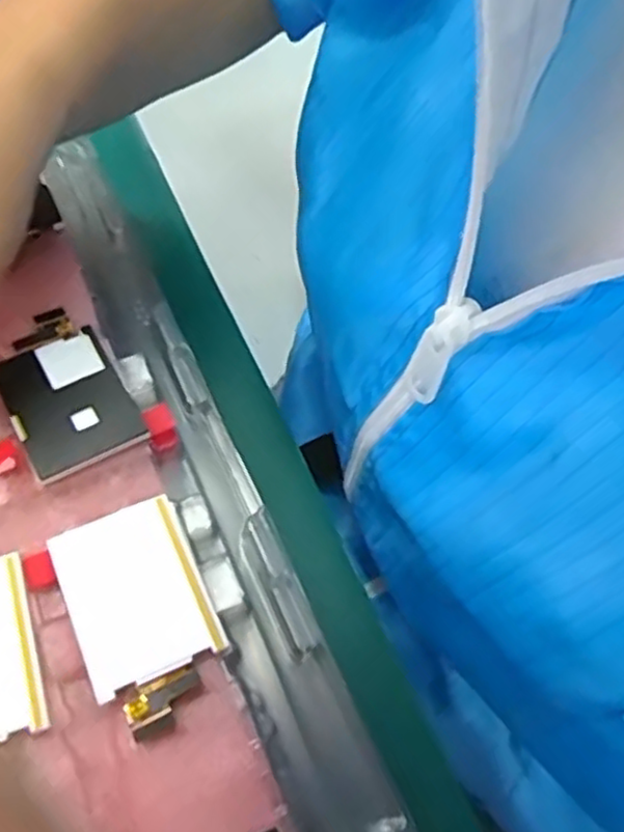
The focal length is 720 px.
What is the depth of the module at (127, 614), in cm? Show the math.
Edge pixels: (92, 521), (169, 714)
Physical size ≈ 5.4 cm
Size in pixels = √((169 − 92)² + (714 − 521)²) = 208 px
Depth = focal length × physical size / size in pixels = 720 × 5.4 / 208 = 18.7 cm
